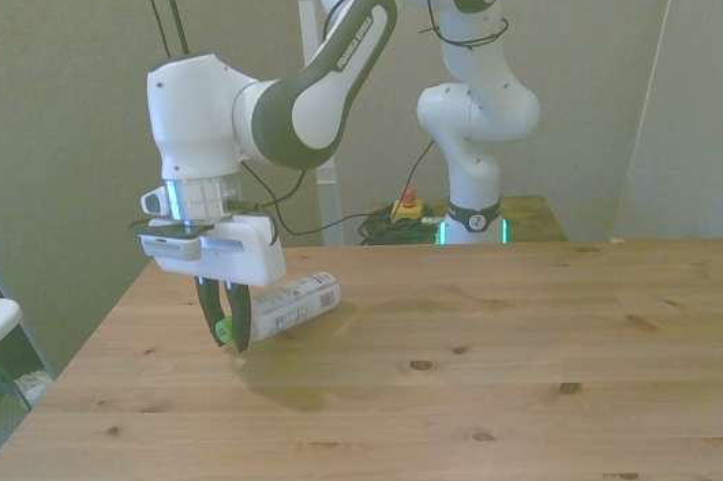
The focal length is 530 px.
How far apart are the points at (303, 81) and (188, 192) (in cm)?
17.7
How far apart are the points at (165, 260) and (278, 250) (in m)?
0.178
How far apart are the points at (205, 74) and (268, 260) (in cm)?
21.0
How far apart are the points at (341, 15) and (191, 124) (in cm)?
21.3
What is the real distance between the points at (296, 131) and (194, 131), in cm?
11.4
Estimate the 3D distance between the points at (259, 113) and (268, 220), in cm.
11.3
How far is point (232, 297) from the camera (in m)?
0.656
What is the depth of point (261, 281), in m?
0.610
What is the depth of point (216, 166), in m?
0.596
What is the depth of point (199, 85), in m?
0.564
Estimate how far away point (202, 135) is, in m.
0.576
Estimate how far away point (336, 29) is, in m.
0.600
